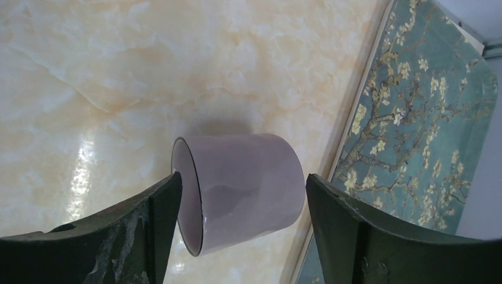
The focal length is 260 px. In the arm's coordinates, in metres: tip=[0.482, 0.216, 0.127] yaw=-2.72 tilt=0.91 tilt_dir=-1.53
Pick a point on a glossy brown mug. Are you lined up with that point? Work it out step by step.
Glossy brown mug: at (239, 168)
Where the gripper would land if lowered vertically: (231, 173)
Gap right in the picture ≈ 0.007 m
Gap up in the picture ≈ 0.003 m
Picture right, in the arm's axes = (cos(yaw), sin(yaw)) = (cos(-2.72), sin(-2.72)) = (-0.912, -0.409)
Picture up, in the arm's axes = (-sin(yaw), cos(yaw)) = (0.409, -0.912)
Move = gap right × picture right + gap up × picture up = 0.007 × (-0.912, -0.409) + 0.003 × (0.409, -0.912) = (-0.005, -0.006) m
Target = tip + move = (0.482, 0.216) + (-0.005, -0.006) = (0.477, 0.210) m
Distance to move = √((-0.005)² + (-0.006)²) = 0.008 m
Lined up (within 0.02 m)? 0.008 < 0.02, so yes
